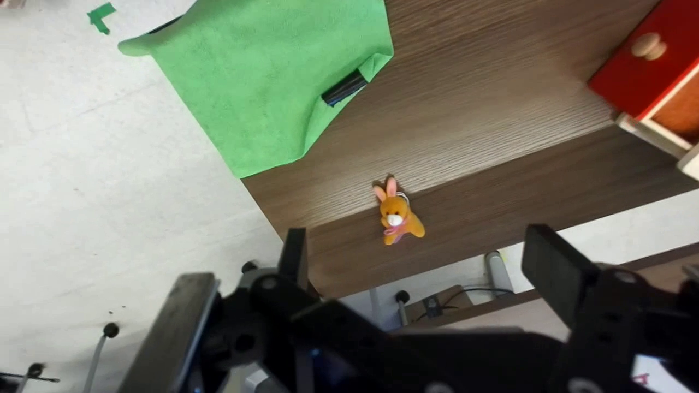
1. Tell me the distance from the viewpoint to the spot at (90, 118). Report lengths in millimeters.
It's about 1121 mm away.
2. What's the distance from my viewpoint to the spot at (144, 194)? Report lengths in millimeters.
The camera is 1273 mm from the spot at (144, 194).
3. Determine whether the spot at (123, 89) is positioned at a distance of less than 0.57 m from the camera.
No
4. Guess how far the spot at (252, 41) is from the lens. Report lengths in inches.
Its depth is about 15.6 in.
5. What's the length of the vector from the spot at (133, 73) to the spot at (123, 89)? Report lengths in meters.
Best guess: 0.059 m.
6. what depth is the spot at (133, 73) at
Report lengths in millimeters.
Maybe 1052 mm.
